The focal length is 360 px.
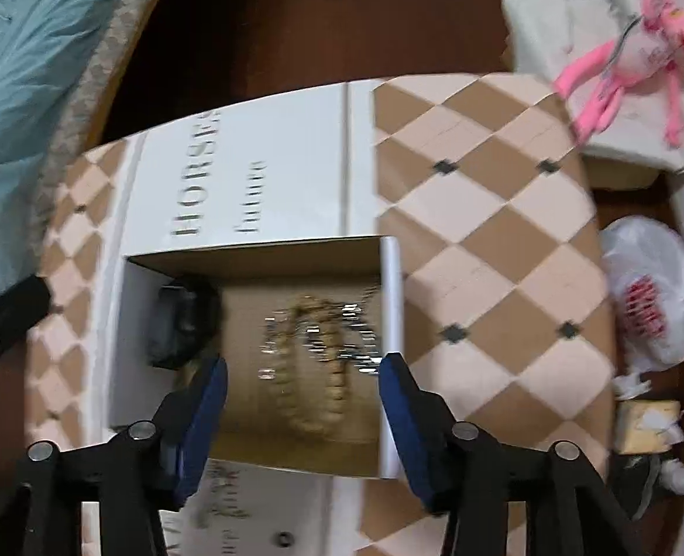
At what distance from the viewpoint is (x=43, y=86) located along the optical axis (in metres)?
0.34

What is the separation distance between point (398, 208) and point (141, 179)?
0.25 metres

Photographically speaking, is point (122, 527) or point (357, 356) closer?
point (122, 527)

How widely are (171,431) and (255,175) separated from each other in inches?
9.58

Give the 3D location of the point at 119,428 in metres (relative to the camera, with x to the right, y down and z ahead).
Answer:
(-0.142, 0.101, 0.188)

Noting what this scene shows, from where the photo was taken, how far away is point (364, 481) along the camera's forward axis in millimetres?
213

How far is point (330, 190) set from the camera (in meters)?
0.27

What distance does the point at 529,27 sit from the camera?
20.94 inches

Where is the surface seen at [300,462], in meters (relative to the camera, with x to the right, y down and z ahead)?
(-0.020, 0.097, 0.171)

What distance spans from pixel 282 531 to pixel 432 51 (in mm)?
1033

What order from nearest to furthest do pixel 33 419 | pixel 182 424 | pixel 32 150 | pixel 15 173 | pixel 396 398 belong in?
pixel 182 424 < pixel 396 398 < pixel 33 419 < pixel 15 173 < pixel 32 150

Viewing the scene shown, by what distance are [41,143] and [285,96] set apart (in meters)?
0.39

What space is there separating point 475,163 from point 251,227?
0.587 ft

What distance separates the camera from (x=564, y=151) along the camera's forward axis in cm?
23.3

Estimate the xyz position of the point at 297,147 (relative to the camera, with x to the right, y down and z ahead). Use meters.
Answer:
(-0.035, -0.106, 0.281)

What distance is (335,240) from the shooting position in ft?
0.60

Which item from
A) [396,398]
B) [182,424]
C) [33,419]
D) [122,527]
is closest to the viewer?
[122,527]

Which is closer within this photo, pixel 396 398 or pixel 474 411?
pixel 396 398

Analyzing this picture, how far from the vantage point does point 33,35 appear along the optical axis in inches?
12.91

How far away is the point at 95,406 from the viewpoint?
0.875 feet

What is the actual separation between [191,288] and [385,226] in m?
0.14

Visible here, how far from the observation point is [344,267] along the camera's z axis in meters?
0.22

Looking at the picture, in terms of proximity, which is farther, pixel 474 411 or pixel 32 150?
pixel 32 150
